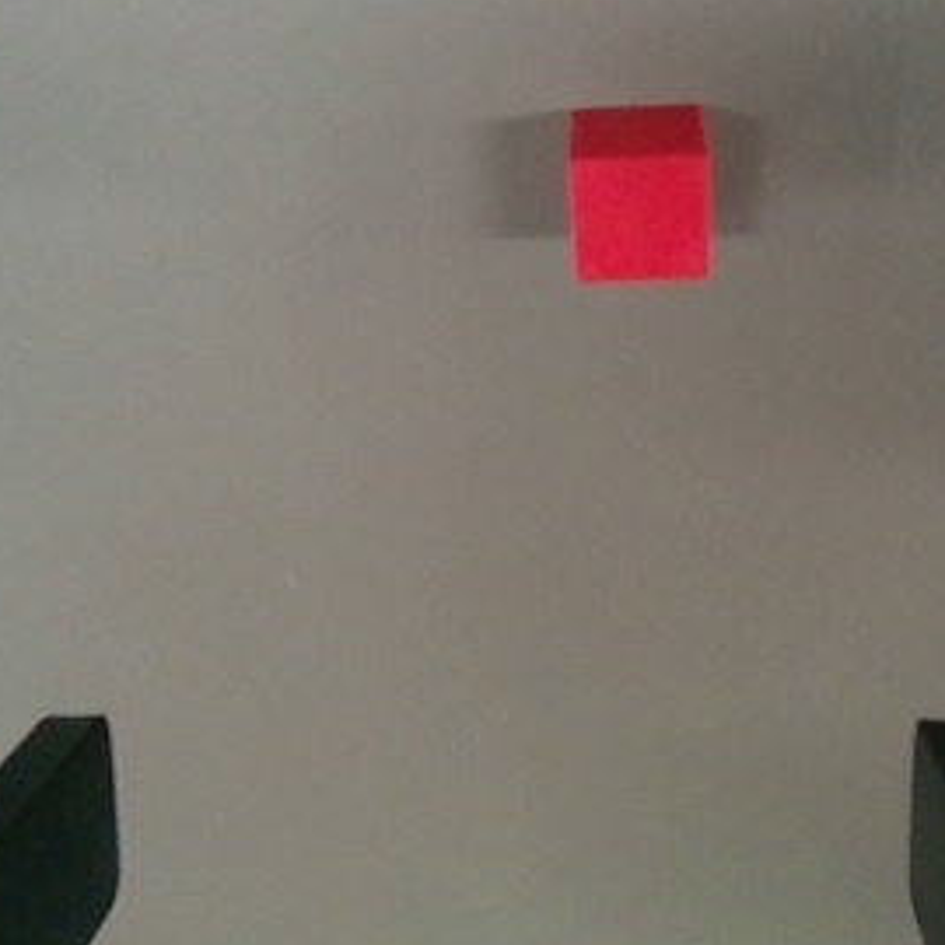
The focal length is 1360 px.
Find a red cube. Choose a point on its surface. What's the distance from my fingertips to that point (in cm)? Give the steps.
Where the fingertips would meet: at (517, 807), depth ≈ 16.4 cm
Red cube: at (642, 183), depth ≈ 33.5 cm
Forward = object depth - fingertip depth = 33.5 - 16.4 = 17.1 cm
Right of the fingertips ≈ 2.0 cm
Down from the fingertips ≈ -9.0 cm
Straight-line distance = sqrt(forward^2 + right^2 + down^2) = sqrt(17.1^2 + 2.0^2 + (-9.0)^2) = 19.4 cm
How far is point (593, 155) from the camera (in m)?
0.335
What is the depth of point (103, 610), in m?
0.445
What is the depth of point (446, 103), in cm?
36.0
